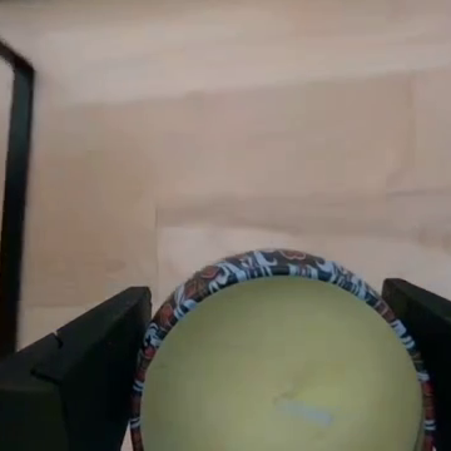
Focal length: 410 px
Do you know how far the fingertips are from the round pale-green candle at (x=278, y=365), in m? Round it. 0.03 meters.
